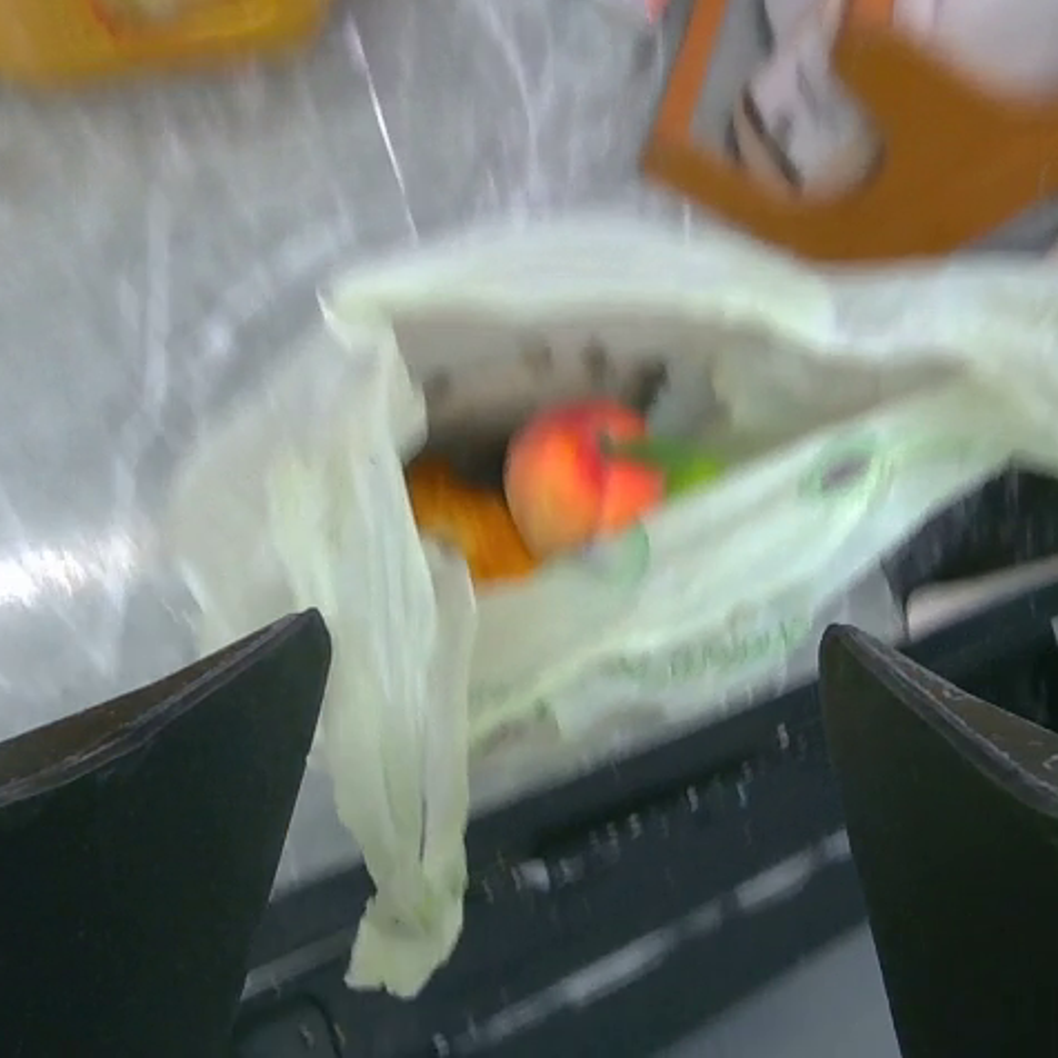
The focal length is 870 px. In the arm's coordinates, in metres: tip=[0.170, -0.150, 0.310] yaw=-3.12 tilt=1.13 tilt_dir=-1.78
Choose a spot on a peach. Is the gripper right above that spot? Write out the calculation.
Peach: pixel (572, 492)
Spot straight below the gripper: (317, 675)
Error right in the image ≈ 0.087 m
Error up in the image ≈ 0.078 m
Image right, in the arm's axes = (cos(yaw), sin(yaw)) = (cos(-3.12), sin(-3.12)) = (-1.000, -0.022)
Image up, in the arm's axes = (-sin(yaw), cos(yaw)) = (0.022, -1.000)
Move = error right × image right + error up × image up = 0.087 × (-1.000, -0.022) + 0.078 × (0.022, -1.000) = (-0.085, -0.080) m
Goal = tip + move = (0.170, -0.150) + (-0.085, -0.080) = (0.085, -0.230) m
Distance to move = √((-0.085)² + (-0.080)²) = 0.117 m
Lined up (within 0.02 m)? 0.117 ≥ 0.02, so no
